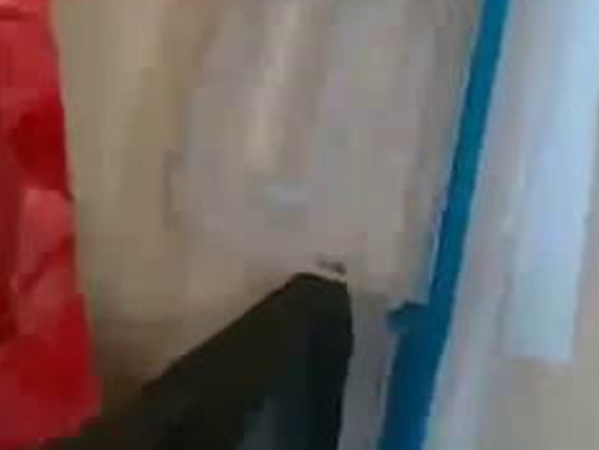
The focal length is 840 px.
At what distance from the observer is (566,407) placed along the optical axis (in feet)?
0.408

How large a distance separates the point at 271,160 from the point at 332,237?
0.043 feet

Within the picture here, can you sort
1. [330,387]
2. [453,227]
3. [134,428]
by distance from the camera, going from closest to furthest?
[134,428] < [330,387] < [453,227]

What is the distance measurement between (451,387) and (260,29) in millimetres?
56

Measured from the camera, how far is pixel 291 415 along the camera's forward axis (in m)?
0.076

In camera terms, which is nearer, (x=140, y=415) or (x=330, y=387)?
(x=140, y=415)

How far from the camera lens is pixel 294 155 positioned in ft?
0.363

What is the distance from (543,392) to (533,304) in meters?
0.013

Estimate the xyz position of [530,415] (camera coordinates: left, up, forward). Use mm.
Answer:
(-34, -28, 122)

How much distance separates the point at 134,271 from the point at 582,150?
0.072 m

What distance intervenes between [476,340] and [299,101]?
42 millimetres

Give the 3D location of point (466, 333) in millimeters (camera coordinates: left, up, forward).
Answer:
(-24, -15, 119)

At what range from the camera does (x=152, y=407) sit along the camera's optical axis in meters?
0.069

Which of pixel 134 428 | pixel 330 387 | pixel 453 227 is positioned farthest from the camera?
pixel 453 227

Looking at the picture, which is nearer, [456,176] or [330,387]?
[330,387]

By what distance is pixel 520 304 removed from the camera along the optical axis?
0.123 metres

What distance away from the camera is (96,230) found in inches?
3.93

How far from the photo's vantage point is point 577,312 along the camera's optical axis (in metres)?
0.127

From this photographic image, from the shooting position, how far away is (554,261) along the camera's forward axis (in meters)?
0.126

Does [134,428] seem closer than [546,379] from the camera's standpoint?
Yes

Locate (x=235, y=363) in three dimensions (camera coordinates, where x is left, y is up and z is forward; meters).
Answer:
(0.005, -0.012, 0.077)

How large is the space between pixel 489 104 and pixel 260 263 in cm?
4.4

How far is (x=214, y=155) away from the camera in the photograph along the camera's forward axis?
0.106m
